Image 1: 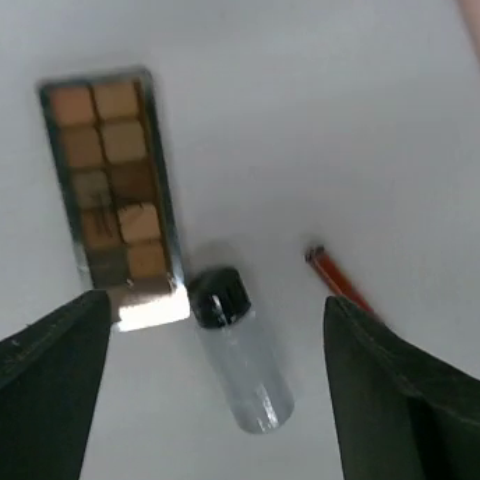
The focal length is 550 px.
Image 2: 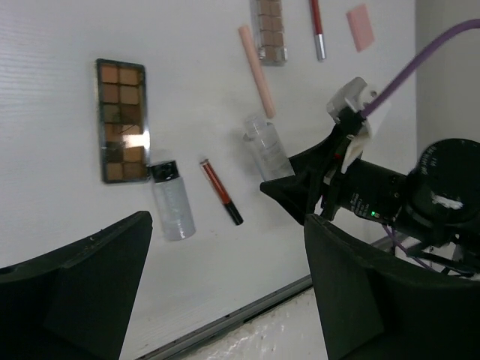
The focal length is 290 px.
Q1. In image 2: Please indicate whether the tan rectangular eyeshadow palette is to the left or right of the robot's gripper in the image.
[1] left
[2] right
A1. 1

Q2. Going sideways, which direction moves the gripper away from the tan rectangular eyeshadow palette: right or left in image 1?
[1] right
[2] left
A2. 1

